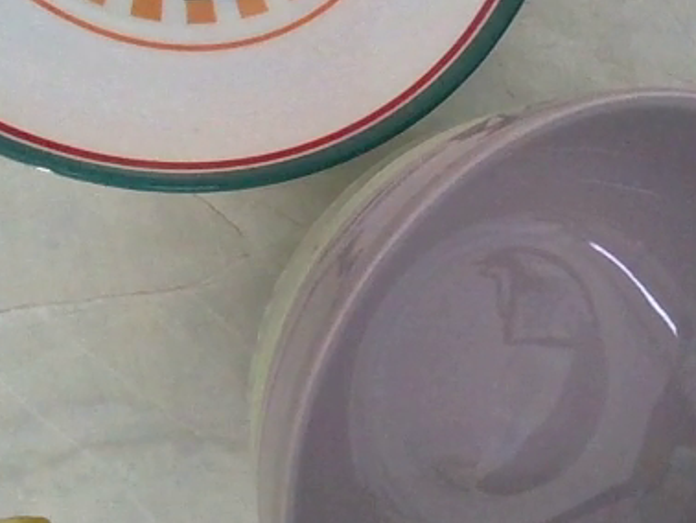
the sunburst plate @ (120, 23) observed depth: 0.189 m
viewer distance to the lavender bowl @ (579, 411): 0.211 m
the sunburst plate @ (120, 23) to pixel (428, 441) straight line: 0.143 m
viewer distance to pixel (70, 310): 0.216 m
